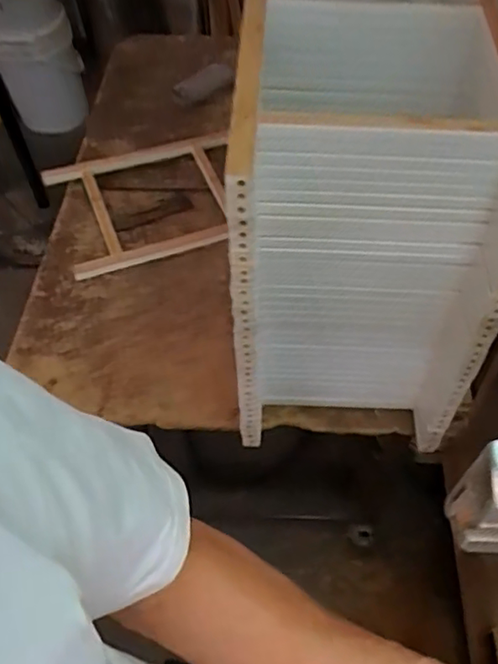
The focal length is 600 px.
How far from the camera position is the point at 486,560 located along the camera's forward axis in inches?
41.15

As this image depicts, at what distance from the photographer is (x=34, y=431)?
0.28 metres

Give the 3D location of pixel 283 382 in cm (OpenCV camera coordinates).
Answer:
(5.3, 7.6, 89.6)

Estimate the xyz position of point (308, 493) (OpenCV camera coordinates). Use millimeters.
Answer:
(155, 418, 1521)

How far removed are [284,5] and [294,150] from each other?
0.807ft

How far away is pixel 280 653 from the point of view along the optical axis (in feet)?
1.25

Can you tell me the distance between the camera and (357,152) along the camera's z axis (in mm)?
562

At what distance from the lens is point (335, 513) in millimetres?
1433

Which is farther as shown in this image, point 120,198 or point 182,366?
point 120,198

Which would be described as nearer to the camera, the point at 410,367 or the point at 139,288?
the point at 410,367

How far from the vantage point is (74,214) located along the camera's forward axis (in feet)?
4.34

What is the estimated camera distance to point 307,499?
4.876 feet

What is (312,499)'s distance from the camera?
1484mm

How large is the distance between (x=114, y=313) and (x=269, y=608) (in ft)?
2.60

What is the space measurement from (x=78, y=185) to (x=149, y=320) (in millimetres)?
497

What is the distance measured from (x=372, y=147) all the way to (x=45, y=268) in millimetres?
820

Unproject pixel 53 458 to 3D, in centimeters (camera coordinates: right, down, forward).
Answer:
(-9.2, 6.0, 28.5)

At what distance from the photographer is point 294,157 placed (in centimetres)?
57.4

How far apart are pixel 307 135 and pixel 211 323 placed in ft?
1.90

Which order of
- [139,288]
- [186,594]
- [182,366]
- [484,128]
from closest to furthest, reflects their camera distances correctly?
[186,594] < [484,128] < [182,366] < [139,288]

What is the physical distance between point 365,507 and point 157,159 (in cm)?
96.5

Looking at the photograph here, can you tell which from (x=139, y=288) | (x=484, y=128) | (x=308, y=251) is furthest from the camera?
(x=139, y=288)

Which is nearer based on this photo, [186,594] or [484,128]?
[186,594]
